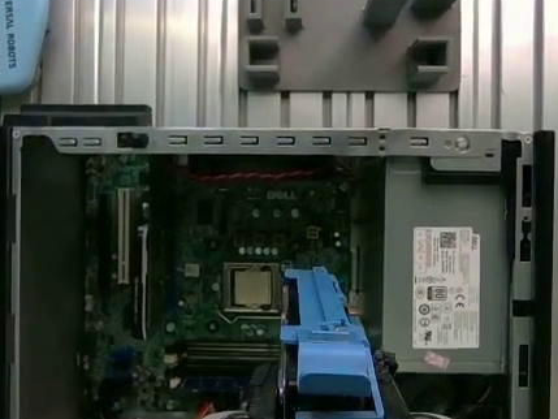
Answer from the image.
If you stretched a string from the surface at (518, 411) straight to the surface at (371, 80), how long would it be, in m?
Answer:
0.296 metres
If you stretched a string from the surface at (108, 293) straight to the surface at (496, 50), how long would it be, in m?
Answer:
0.426 metres
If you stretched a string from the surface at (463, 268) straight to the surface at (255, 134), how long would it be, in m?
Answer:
0.157 metres
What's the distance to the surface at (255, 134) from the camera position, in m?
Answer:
0.313 metres
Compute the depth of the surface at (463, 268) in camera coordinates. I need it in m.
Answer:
0.327 metres
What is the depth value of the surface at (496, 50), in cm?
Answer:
47.1 centimetres
